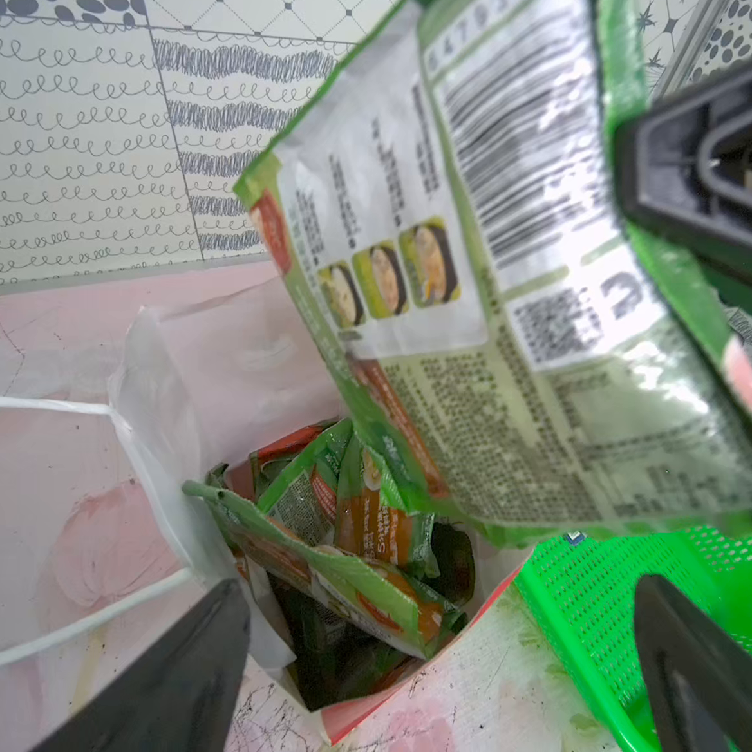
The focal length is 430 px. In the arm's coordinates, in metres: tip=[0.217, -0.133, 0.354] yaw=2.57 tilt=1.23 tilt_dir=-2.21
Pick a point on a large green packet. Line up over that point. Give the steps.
Large green packet: pixel (520, 335)
Spot straight below the gripper: (367, 740)
Offset right in the image ≈ 0.008 m
Offset up in the image ≈ 0.031 m
Image right, in the arm's axes = (cos(yaw), sin(yaw)) = (cos(2.57), sin(2.57)) = (-0.841, 0.541)
Image up, in the arm's axes = (-sin(yaw), cos(yaw)) = (-0.541, -0.841)
Move = offset right × image right + offset up × image up = 0.008 × (-0.841, 0.541) + 0.031 × (-0.541, -0.841) = (-0.023, -0.022) m
New position = tip + move = (0.217, -0.133) + (-0.023, -0.022) = (0.194, -0.155) m
Length of the move = √((-0.023)² + (-0.022)²) = 0.032 m
Lined up already (within 0.02 m)? 0.032 ≥ 0.02, so no
